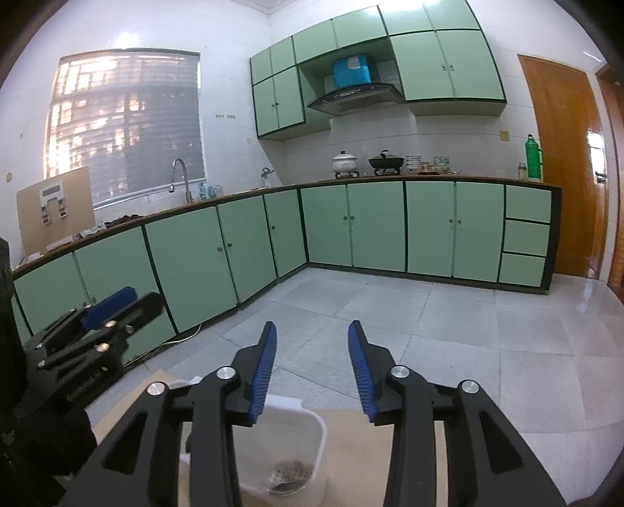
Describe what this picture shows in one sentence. A wide-angle view of a tiled kitchen with cabinets along two walls, seen from behind black robotic grippers with a white plastic container between them.
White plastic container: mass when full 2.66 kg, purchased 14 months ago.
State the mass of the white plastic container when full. 2.66 kg
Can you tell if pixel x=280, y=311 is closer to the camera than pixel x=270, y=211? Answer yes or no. yes
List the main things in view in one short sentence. There are cabinets, a counter, a tap, a window with blinds, two pots, a range hood, a green bottle, a wooden door, a white plastic bin and black gripper arms.
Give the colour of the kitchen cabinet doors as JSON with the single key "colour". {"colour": "green"}
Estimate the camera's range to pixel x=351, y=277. 6.4 ft
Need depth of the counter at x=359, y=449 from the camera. 0.7 ft
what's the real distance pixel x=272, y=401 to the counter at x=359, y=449 0.5 ft
